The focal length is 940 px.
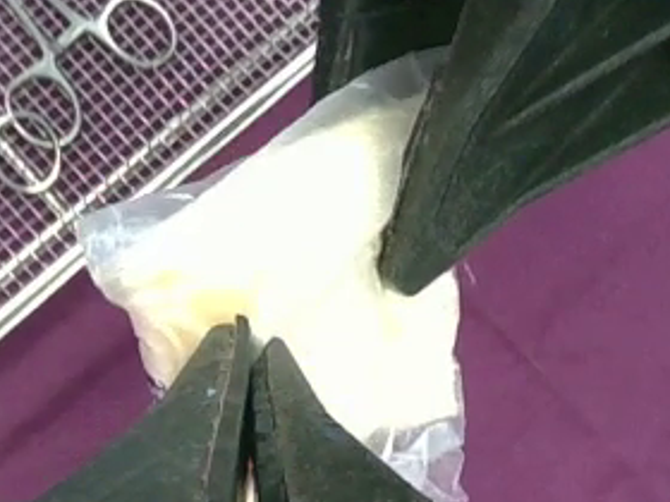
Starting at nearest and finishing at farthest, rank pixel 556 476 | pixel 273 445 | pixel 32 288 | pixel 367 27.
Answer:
pixel 273 445
pixel 367 27
pixel 32 288
pixel 556 476

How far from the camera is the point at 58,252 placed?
31.5 centimetres

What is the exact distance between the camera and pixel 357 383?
176 millimetres

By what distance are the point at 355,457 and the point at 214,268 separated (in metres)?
0.06

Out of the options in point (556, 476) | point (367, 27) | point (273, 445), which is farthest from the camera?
point (556, 476)

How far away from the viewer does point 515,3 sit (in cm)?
13.6

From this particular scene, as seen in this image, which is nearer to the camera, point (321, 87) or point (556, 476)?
point (321, 87)

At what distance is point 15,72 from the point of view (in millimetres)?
319

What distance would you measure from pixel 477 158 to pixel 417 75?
22 millimetres

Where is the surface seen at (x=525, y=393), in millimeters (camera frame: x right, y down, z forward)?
(72, 54, 364)

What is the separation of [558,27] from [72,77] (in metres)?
0.21

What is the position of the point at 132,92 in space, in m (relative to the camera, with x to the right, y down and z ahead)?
(-0.072, -0.057, 0.329)

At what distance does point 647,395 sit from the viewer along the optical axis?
38.0 cm

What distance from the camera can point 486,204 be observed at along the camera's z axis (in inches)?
6.77

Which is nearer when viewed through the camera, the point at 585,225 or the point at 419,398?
the point at 419,398

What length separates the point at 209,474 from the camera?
8.9 cm

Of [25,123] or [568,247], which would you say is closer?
[25,123]

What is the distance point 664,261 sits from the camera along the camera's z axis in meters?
0.39

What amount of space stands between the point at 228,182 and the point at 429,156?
0.03 metres

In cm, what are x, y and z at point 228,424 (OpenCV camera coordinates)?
(-1.2, 1.9, 10.4)

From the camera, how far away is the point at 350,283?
16.7 cm

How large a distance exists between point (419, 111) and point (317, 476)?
0.285 ft

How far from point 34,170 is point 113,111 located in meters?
0.04
